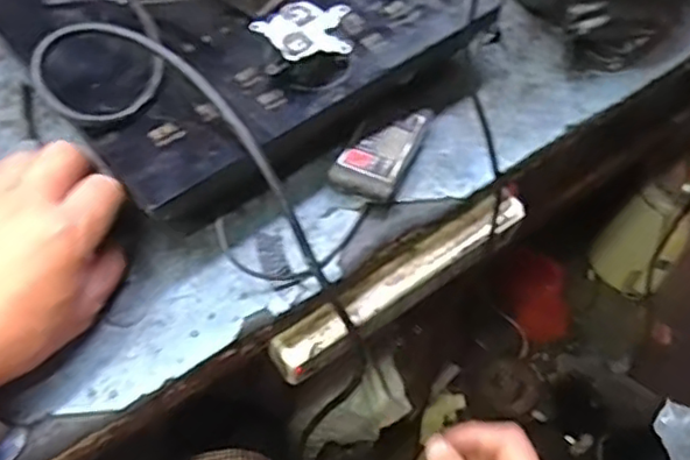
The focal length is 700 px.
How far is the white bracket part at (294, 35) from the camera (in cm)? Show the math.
Edges: (249, 26), (350, 12)
Real span ≈ 6.6 cm
Apparent span = sqrt((350 - 249)^2 + (26 - 12)^2) = 102 px
Distance from the camera = focal length * real span / apparent span = 700 * 6.6 / 102 = 45.3 cm
